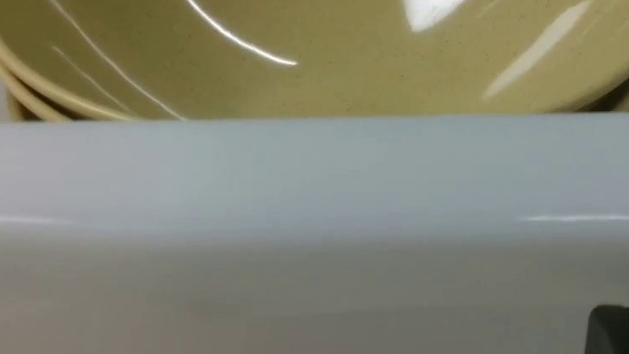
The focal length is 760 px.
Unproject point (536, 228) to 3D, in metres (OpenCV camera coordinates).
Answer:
(0.036, 0.008, 0.122)

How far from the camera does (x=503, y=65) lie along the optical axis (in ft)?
0.968

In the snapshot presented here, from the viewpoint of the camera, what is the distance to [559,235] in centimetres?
12.1

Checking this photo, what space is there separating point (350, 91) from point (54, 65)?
0.123 m

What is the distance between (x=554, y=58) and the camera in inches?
10.72

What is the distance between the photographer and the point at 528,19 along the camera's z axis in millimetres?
295

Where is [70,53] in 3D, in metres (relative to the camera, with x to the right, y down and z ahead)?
(-0.084, -0.043, 0.272)

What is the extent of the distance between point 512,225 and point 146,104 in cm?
20.0

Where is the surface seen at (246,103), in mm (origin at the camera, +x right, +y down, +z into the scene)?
(-28, -30, 320)

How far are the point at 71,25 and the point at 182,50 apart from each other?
49 mm

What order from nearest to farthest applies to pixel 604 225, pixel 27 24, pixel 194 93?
pixel 604 225 → pixel 27 24 → pixel 194 93

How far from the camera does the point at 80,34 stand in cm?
28.4

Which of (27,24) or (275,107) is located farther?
(275,107)

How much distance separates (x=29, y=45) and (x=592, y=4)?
192 millimetres

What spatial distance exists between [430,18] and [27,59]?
0.167 meters

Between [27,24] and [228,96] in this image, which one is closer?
[27,24]

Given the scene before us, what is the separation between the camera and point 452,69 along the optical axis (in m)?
0.312

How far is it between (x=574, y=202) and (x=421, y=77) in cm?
20.3

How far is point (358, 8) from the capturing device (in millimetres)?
340

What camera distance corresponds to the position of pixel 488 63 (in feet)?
0.991

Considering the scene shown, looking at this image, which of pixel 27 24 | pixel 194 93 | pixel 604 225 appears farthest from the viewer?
pixel 194 93

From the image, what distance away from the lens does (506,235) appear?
12.2 cm
